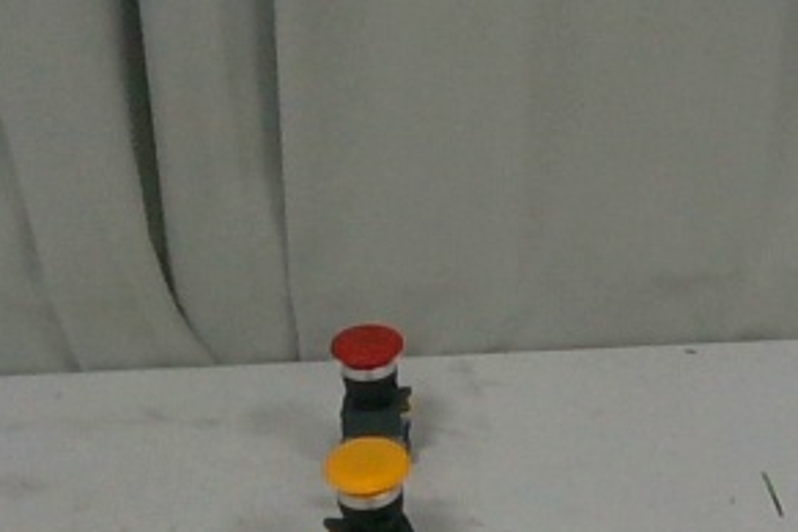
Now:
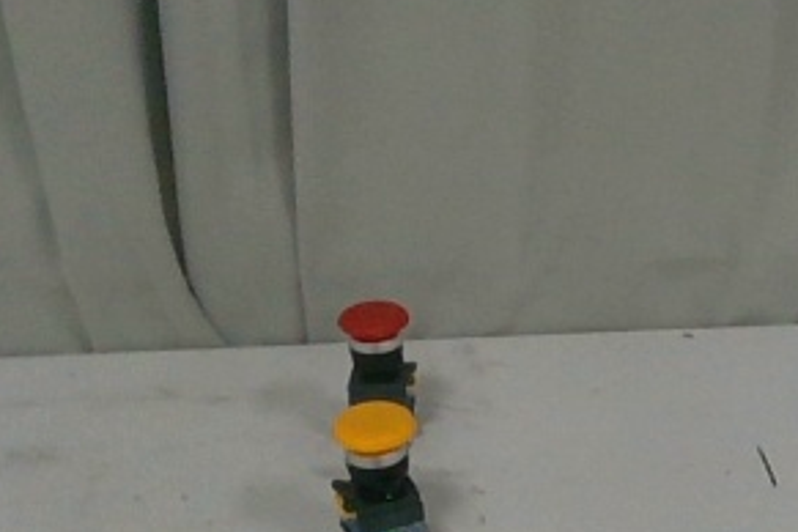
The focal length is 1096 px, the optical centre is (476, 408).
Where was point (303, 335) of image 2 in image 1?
[294, 353]
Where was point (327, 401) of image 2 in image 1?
[320, 424]
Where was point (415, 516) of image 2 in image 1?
out of view
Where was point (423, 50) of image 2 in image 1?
[416, 64]
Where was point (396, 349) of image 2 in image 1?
[390, 375]
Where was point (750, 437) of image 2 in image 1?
[755, 462]
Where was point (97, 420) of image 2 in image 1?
[83, 446]
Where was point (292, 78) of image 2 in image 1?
[280, 93]
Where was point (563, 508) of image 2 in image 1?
out of view
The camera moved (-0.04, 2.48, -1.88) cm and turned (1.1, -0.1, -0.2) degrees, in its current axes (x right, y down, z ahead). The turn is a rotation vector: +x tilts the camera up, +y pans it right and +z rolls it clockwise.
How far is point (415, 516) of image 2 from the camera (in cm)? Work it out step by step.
Match in image 1: out of view, so can't triangulate
Estimated depth ≈ 50.9 cm
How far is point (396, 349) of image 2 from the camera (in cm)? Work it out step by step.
Match in image 1: (390, 375)
Lens distortion: small
With the camera's turn undone = (390, 375) rotated by (-1.1, 0.1, 0.2) degrees = (392, 396)
Parallax in y = 396 − 349 = 47 px
Pixels from centre = 396 − 408 = -12 px
Depth = (focal length × move down − pixels from centre × move ahead) / parallax = (1096 × 2.48 − (-12) × (-1.88)) / 47 = (2718.08 − 22.56) / 47 = 2695.52 / 47 = 57.4 cm
